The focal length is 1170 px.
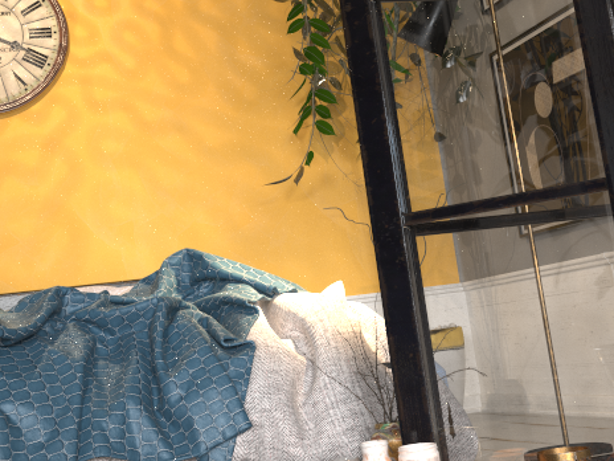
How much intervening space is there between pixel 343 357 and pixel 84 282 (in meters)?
2.32

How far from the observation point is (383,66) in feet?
9.13

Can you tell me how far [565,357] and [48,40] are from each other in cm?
337

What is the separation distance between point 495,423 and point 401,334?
0.28 m

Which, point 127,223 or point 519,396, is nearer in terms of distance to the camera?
point 519,396

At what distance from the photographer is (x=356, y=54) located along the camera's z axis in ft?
9.20

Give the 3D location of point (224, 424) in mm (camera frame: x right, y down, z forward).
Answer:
(-204, 471, 2936)

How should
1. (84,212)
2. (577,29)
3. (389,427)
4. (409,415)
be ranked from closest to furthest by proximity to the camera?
(577,29) → (409,415) → (389,427) → (84,212)

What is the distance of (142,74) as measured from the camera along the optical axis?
5.38 metres

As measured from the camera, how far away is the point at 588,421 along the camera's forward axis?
254 cm

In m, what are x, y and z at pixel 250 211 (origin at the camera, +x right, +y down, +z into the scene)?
(-0.26, -0.09, 5.45)

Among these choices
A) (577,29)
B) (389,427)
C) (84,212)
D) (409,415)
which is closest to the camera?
(577,29)

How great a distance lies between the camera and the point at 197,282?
3649 millimetres

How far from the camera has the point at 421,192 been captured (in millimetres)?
2732

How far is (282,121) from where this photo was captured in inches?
218

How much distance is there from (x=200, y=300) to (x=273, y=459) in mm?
604

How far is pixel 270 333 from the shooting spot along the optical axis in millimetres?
3180

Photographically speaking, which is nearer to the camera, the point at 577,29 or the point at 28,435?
the point at 577,29

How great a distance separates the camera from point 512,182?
8.62 feet

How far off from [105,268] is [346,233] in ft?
3.75

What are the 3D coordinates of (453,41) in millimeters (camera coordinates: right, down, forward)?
(340, -437, 2698)

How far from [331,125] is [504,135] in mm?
3013
